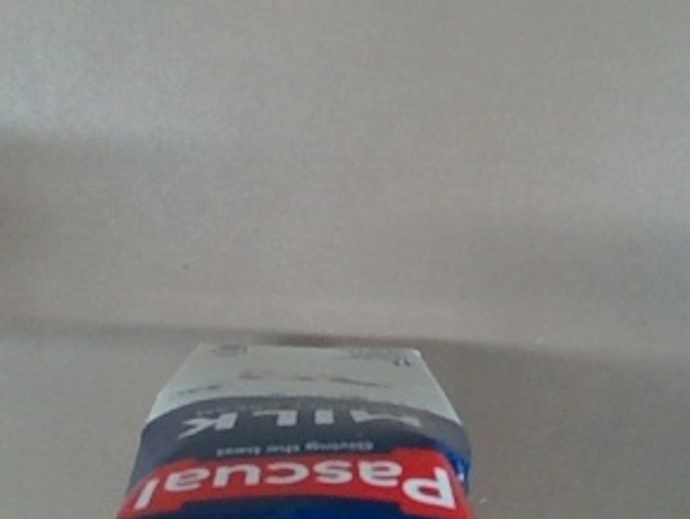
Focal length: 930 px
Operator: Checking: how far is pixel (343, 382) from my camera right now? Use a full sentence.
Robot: From where the picture was taken, pixel (343, 382) is about 9.1 inches away.
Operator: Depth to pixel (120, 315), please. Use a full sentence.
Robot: From where the picture was taken, pixel (120, 315) is about 14.4 inches away.
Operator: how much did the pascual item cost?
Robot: i can't tell its price from the photo.
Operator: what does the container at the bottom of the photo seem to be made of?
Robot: coated cardboard
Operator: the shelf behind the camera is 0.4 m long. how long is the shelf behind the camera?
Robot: it's 0.4 m long.
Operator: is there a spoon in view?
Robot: no, there isn't
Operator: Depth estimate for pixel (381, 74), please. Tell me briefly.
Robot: By my estimate, pixel (381, 74) is 14.1 inches from the camera.
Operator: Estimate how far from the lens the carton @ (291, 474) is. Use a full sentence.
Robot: From the viewpoint of this photo, the carton @ (291, 474) is 5.9 inches away.
